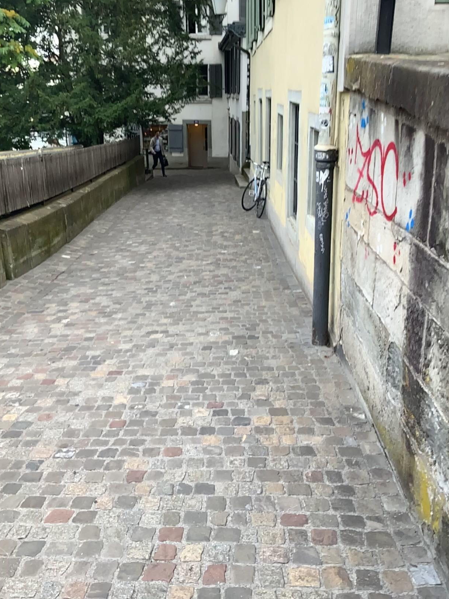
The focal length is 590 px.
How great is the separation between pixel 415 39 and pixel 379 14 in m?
0.25

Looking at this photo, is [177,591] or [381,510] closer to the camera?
[177,591]

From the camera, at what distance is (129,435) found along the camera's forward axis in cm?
307

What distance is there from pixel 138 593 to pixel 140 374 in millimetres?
1927

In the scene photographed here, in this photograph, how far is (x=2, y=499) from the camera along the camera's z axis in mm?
2556

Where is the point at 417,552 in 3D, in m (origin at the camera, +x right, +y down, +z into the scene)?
(0.69, 0.90, 2.15)

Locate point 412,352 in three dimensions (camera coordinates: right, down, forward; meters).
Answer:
(0.75, 0.21, 2.36)

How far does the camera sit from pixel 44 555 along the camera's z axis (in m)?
2.22

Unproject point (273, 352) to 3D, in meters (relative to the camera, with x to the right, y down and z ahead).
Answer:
(0.34, 0.37, 4.12)

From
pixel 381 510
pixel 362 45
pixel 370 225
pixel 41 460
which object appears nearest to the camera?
pixel 381 510

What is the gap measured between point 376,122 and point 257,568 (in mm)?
2163

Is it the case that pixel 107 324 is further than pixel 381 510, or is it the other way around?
pixel 107 324

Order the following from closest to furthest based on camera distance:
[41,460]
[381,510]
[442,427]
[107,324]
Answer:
[442,427] < [381,510] < [41,460] < [107,324]

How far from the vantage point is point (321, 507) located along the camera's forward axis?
2.45 m

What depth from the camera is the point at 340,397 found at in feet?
11.2

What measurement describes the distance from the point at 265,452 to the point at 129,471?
2.13 ft

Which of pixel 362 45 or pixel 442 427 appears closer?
pixel 442 427

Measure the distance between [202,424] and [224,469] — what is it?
464 mm

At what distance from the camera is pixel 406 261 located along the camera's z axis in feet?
7.98

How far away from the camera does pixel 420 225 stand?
224 centimetres

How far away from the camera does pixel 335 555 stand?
2168 mm

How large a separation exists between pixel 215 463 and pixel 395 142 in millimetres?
1662

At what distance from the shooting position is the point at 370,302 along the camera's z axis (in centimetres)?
315
